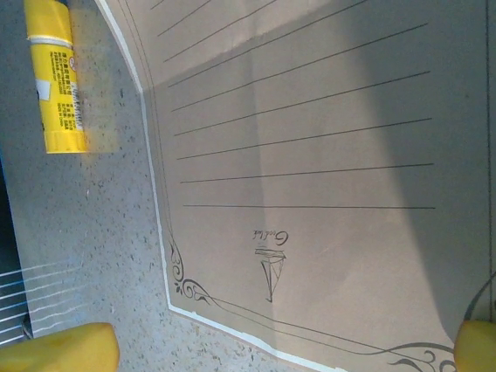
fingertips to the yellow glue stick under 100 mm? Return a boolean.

false

